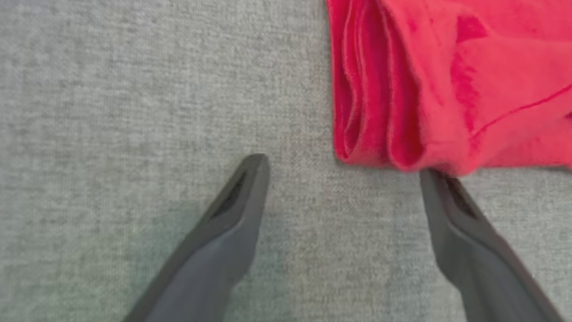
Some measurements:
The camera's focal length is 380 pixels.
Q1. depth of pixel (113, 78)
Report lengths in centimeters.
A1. About 9.6 cm

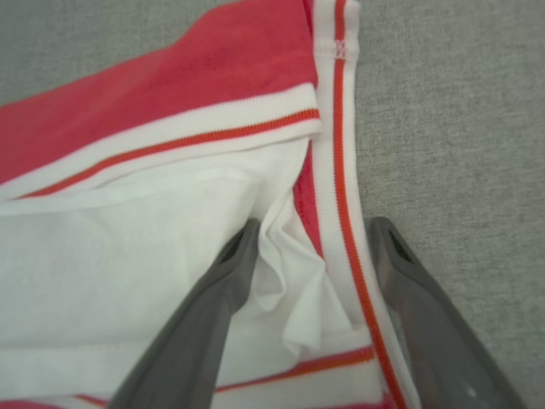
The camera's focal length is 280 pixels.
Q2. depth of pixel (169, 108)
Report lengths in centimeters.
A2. About 11.4 cm

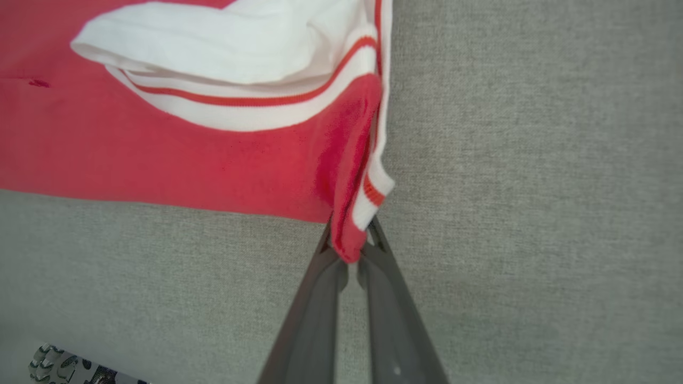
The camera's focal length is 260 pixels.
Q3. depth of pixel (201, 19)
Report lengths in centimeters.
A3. About 12.1 cm

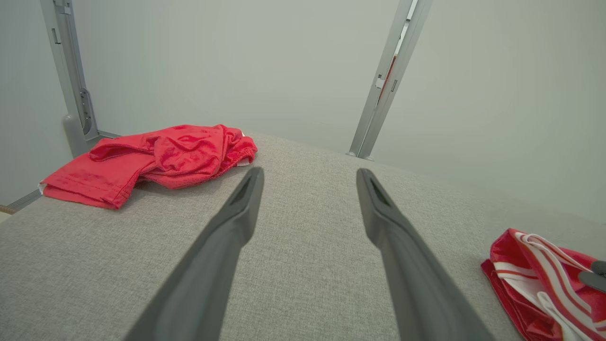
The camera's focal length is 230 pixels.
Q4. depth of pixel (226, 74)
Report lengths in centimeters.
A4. About 74.1 cm

